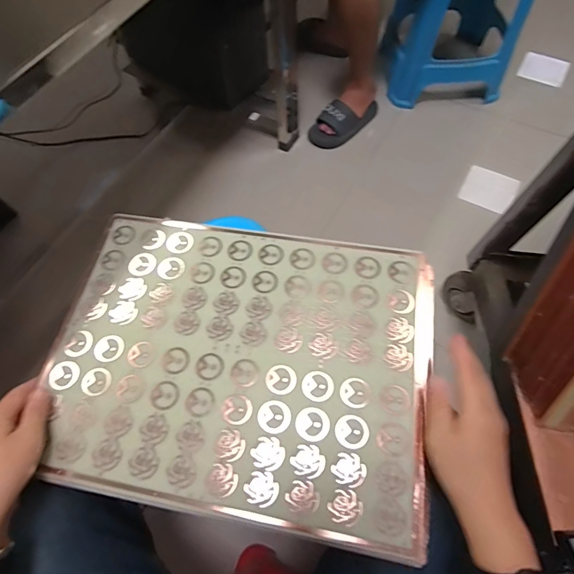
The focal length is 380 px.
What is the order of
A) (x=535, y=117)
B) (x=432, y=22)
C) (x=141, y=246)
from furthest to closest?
(x=535, y=117), (x=432, y=22), (x=141, y=246)

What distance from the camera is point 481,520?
12.12 inches

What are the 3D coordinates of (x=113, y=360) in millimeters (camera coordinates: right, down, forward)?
(-196, 82, 416)

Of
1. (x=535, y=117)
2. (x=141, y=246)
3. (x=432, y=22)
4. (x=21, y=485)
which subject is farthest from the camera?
(x=535, y=117)

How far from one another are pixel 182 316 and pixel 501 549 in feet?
1.169

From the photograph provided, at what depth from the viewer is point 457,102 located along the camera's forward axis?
1234 millimetres

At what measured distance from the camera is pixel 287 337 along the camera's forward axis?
41.7cm

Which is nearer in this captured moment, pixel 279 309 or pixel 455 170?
pixel 279 309

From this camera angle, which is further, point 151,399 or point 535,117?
point 535,117

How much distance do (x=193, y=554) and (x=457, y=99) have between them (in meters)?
1.442

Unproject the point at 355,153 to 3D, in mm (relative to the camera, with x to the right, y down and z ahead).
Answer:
(211, -418, 1178)

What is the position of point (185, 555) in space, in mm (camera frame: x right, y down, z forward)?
(-198, 517, 729)

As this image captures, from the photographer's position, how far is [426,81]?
45.57 inches

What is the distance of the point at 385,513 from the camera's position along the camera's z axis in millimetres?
350

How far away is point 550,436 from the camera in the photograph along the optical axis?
541 millimetres

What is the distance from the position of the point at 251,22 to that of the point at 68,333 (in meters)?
0.883

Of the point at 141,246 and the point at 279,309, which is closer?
the point at 279,309

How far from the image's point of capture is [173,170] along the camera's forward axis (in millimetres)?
1110

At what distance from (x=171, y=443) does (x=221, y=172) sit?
932mm

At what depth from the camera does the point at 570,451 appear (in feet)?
1.751

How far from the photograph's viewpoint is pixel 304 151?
118.2 cm

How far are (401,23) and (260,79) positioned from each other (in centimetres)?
56.5

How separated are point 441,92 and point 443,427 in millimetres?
1186
